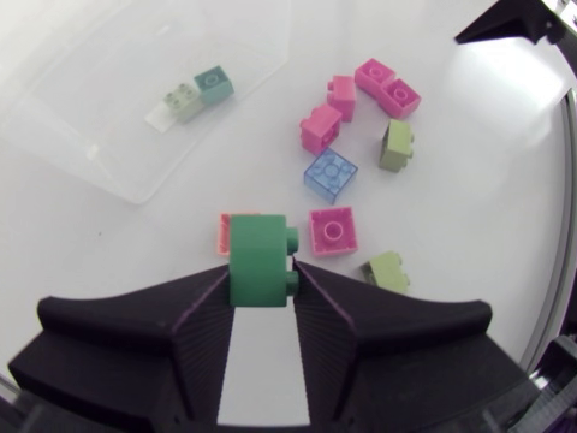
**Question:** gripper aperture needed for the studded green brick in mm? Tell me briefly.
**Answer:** About 21 millimeters.

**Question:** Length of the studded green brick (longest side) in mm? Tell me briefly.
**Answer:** Maybe 34 millimeters.

